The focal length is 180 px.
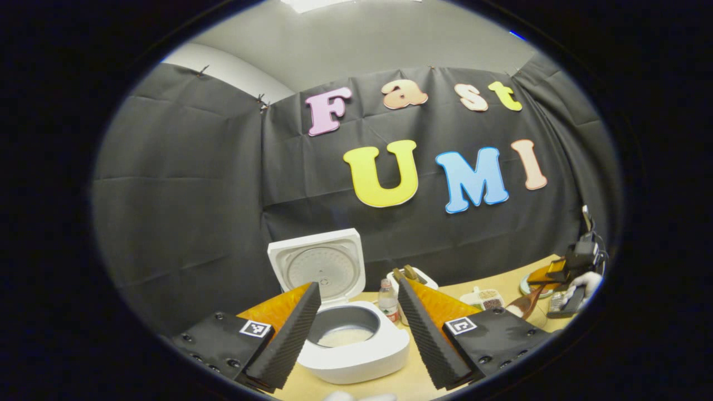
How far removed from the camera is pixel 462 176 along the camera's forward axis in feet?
2.551

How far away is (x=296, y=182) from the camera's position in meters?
0.969

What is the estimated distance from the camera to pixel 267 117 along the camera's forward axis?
1028mm

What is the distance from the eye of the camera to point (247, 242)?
2.612ft

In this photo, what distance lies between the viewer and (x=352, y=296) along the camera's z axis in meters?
0.516

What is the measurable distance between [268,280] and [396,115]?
1.282m

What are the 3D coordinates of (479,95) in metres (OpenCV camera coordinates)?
(0.784, -0.778, 0.728)

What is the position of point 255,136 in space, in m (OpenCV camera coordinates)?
(-0.672, -0.501, 0.969)

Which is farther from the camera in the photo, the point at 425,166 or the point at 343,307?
the point at 425,166

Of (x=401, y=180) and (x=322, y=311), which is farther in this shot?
(x=401, y=180)

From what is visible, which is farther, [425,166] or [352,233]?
[425,166]

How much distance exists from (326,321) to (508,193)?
1075mm

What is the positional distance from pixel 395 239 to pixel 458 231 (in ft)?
1.087

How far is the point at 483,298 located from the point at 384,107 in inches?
46.34

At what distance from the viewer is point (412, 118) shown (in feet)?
2.751

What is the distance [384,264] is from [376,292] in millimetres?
203

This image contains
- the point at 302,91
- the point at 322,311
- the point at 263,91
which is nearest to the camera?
the point at 322,311

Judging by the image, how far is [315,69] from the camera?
1.849 metres

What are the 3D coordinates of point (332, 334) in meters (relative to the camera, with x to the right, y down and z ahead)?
(-0.082, 0.500, 0.436)

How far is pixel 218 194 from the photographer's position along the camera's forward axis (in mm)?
672

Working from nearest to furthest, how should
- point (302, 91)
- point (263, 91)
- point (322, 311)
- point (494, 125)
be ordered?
point (322, 311) < point (494, 125) < point (302, 91) < point (263, 91)

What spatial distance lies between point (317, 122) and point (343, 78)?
17.33 inches

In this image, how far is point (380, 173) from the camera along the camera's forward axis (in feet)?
2.895
